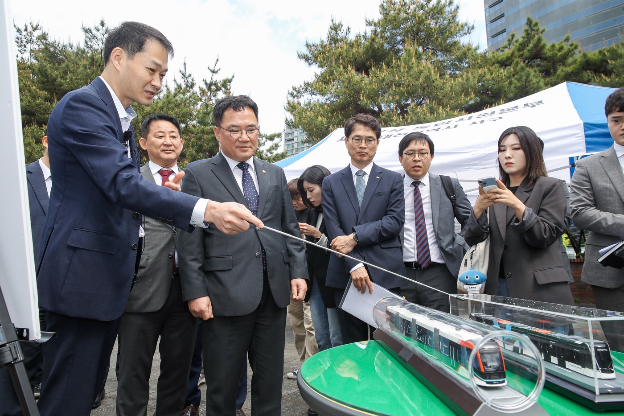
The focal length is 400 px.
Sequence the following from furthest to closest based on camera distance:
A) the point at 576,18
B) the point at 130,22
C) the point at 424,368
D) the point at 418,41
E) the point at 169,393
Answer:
the point at 576,18 > the point at 418,41 > the point at 169,393 > the point at 130,22 > the point at 424,368

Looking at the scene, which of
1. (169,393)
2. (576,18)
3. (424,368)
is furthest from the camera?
(576,18)

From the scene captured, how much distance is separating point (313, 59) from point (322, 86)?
2.63 metres

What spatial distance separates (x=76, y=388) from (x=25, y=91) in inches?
512

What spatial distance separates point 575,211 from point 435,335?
1.88m

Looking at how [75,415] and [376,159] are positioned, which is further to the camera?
[376,159]

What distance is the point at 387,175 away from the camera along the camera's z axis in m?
2.86

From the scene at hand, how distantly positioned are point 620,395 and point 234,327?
1611 millimetres

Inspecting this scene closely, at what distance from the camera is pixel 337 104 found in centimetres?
1405

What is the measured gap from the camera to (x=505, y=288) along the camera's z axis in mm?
2494

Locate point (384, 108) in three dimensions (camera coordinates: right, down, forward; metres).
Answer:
(2.46, -3.38, 13.59)

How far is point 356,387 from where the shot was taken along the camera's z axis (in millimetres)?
1253

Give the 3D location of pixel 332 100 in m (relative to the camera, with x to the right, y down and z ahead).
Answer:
(0.74, -3.95, 14.66)

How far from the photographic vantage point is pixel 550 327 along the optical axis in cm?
129

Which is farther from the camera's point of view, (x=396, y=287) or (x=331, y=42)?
(x=331, y=42)

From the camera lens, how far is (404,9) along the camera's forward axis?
15.2 m

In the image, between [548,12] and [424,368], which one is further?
[548,12]

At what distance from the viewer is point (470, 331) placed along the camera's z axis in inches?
44.3

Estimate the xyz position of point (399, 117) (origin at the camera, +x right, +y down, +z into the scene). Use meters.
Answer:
(2.74, -2.84, 12.53)

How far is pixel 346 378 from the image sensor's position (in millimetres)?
1352

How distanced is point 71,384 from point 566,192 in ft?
8.88

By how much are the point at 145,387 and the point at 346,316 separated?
1319 mm

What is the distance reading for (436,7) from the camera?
14.9 metres
